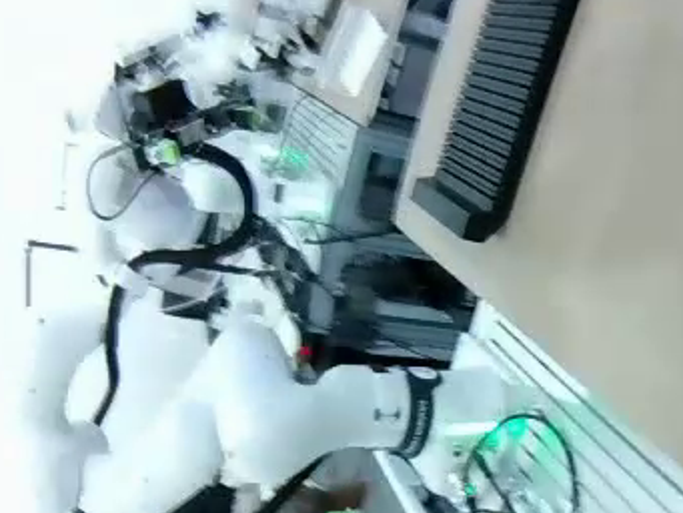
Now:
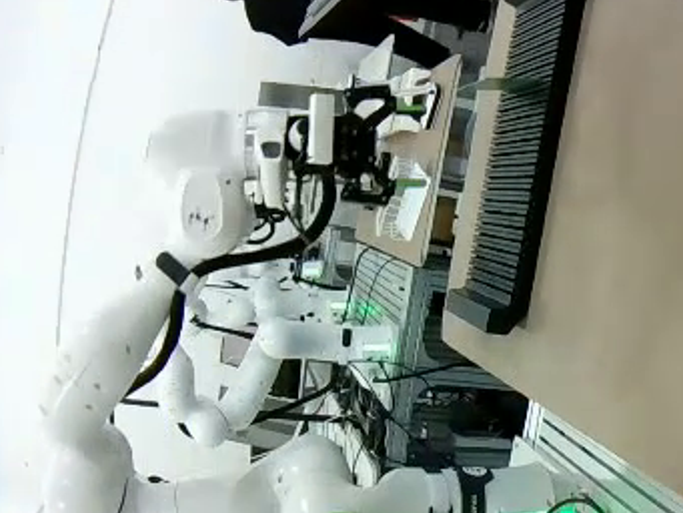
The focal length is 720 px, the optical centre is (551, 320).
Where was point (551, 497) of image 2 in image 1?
[501, 407]
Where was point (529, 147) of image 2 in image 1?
[532, 39]
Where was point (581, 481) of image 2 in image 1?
[536, 396]
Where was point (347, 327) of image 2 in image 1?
[279, 181]
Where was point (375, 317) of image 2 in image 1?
[307, 170]
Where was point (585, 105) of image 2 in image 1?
[606, 6]
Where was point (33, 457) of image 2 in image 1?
out of view
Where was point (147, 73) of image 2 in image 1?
out of view
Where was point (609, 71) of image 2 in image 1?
out of view
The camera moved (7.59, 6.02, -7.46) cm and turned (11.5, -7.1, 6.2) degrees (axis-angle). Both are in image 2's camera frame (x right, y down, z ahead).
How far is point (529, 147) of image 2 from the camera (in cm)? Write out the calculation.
In image 1: (532, 39)
Lens distortion: too large to triangulate
Depth by eye ≈ 86.2 cm
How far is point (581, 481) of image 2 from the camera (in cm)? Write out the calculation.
In image 1: (536, 396)
Lens distortion: small
Without the rotation = (536, 396) rotated by (-11.5, 7.1, -6.2) degrees = (644, 544)
Shift in x = 644 - 581 = 63 px
Pixels from centre = 644 - 551 = 93 px
Depth = (focal length × move right - pixels from centre × move ahead) / shift = (720 × 7.59 - 93 × (-7.46)) / 63 = (5464.8 - (-693.78)) / 63 = 6158.58 / 63 = 97.8 cm
